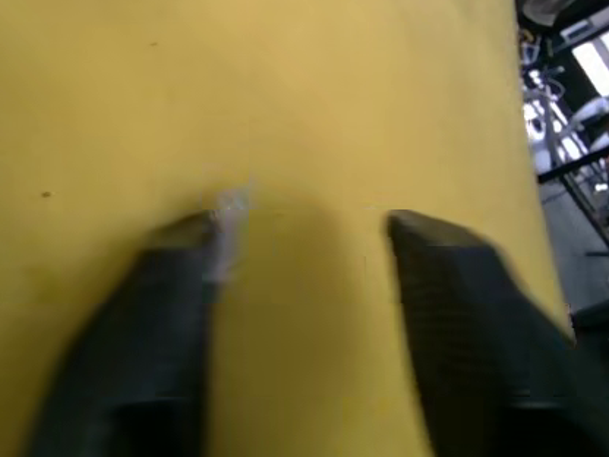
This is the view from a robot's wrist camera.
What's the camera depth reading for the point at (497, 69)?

24.7 cm.

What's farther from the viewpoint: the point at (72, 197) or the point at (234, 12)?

The point at (234, 12).

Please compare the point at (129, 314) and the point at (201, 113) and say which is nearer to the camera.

The point at (129, 314).

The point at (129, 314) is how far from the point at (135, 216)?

2.5 cm.

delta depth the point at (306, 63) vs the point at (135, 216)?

5.2 cm.

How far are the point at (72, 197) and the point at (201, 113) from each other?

3.3 cm.

